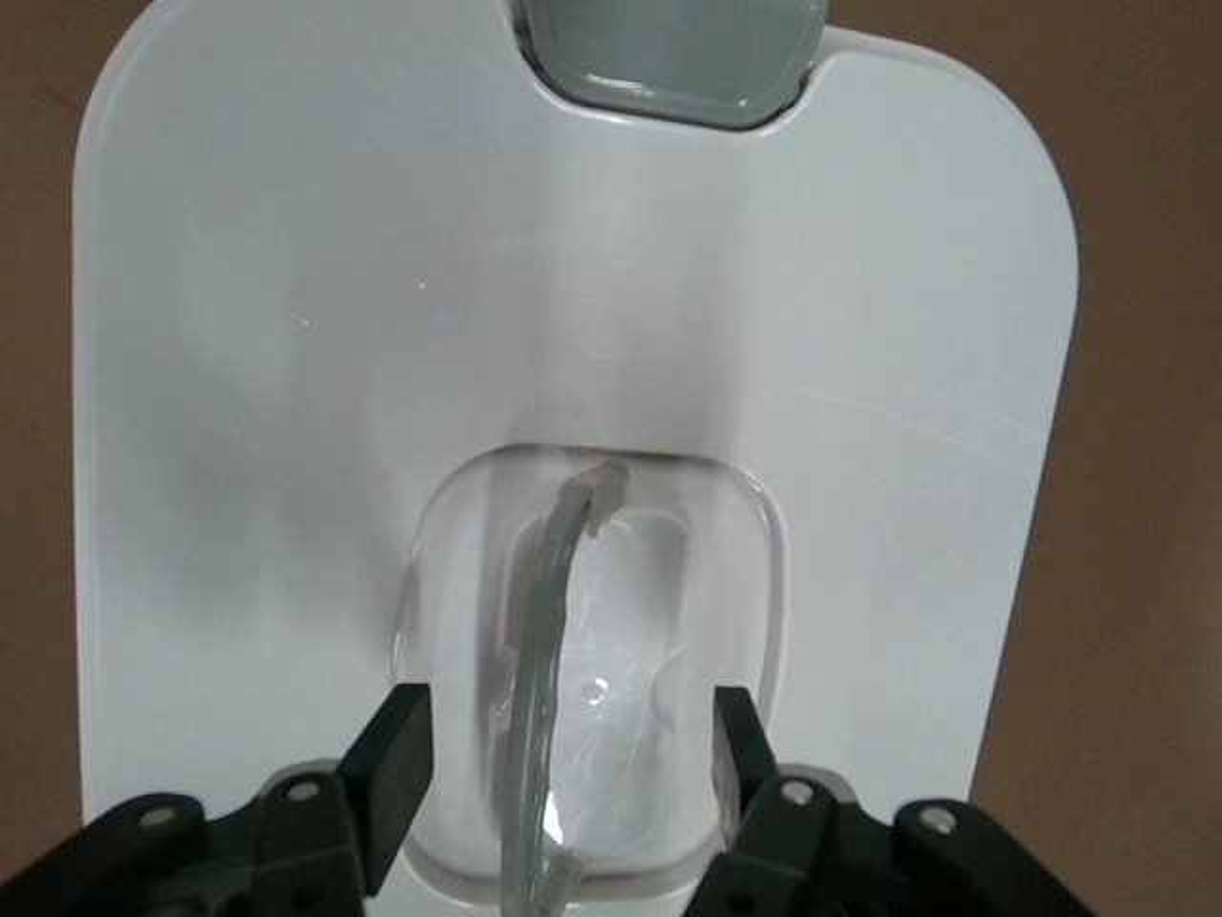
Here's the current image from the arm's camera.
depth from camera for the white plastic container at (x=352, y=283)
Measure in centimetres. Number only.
16.1

